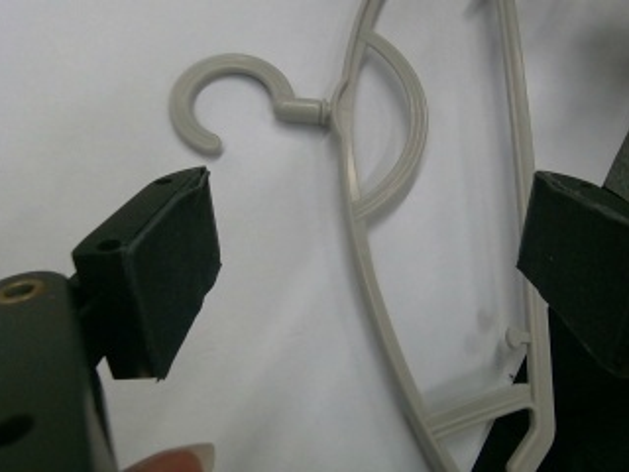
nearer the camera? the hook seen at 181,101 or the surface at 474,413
the surface at 474,413
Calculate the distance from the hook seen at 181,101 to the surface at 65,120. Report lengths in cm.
around 5.6 cm
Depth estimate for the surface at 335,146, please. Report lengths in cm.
around 23.4 cm
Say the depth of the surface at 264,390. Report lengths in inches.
around 7.4 in
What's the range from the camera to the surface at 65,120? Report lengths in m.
around 0.221 m
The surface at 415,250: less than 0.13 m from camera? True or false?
false
